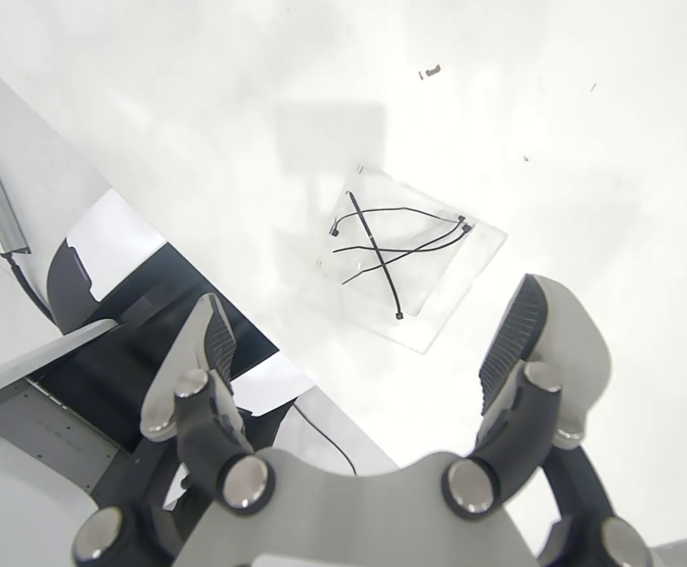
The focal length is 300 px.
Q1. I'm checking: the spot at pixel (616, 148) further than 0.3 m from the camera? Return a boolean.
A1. false

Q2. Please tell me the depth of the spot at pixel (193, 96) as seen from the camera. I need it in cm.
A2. about 18.5 cm

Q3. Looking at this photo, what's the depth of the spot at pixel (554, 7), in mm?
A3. about 143 mm

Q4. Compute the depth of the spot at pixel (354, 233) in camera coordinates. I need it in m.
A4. about 0.209 m

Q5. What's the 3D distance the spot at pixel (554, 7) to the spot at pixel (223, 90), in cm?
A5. about 18.9 cm

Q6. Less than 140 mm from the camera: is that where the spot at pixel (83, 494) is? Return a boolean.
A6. false

